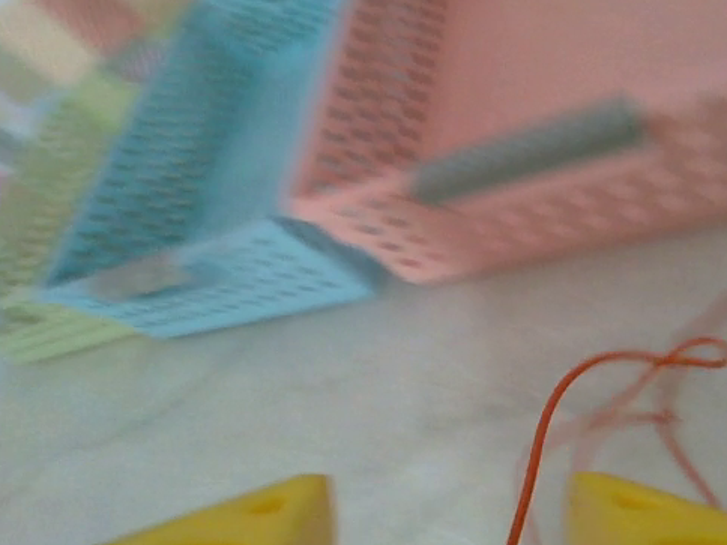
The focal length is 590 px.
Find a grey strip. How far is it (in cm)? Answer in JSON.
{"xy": [612, 128], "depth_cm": 17.0}
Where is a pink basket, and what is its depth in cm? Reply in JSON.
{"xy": [552, 87], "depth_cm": 31.3}
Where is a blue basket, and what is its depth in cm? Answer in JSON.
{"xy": [191, 272], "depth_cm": 28.2}
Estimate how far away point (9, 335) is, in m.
0.44
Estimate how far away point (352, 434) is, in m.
0.28
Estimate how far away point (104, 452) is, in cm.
38.4
